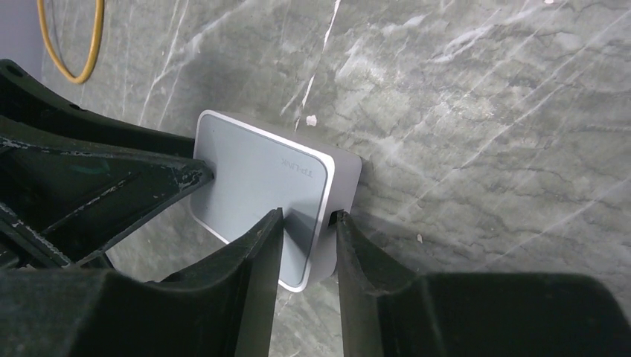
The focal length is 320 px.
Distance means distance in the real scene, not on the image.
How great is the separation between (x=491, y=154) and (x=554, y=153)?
1.9 centimetres

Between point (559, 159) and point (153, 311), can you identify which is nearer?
point (153, 311)

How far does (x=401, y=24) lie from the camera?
0.439 ft

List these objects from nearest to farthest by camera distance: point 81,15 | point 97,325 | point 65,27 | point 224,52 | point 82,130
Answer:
1. point 97,325
2. point 82,130
3. point 224,52
4. point 81,15
5. point 65,27

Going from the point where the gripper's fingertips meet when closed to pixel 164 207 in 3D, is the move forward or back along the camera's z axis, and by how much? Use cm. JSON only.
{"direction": "forward", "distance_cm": 2.6}

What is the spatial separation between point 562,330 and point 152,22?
0.316 metres

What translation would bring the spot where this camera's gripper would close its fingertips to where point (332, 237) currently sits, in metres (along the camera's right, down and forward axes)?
(0.011, 0.010, 0.002)

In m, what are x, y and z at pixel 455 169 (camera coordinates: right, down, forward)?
(0.052, -0.003, 0.125)

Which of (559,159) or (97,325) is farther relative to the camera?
(559,159)

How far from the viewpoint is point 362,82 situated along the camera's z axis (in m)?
0.147

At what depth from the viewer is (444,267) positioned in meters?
0.130

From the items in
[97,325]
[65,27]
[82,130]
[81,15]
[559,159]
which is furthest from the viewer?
[65,27]

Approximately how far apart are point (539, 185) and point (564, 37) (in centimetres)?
4.8

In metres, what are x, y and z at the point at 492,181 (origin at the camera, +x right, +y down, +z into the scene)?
(0.062, 0.002, 0.117)

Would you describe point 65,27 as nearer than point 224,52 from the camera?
No

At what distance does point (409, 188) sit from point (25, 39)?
1.985 ft

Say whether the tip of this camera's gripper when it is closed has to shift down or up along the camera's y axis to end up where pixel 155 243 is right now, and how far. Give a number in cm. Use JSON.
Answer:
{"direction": "down", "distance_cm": 4.1}

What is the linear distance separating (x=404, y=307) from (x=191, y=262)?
24.6cm

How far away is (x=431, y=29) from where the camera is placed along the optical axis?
126 millimetres

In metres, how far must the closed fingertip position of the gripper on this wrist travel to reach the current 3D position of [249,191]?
0.037

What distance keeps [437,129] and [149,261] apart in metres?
0.284

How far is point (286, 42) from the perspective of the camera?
0.570 feet

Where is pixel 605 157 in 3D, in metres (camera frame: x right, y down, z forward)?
(0.087, -0.006, 0.097)

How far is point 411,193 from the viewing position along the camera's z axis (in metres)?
0.136

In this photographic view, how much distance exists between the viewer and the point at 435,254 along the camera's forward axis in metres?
0.132

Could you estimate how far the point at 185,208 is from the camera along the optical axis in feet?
0.821

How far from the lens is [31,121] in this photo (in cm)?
17.2
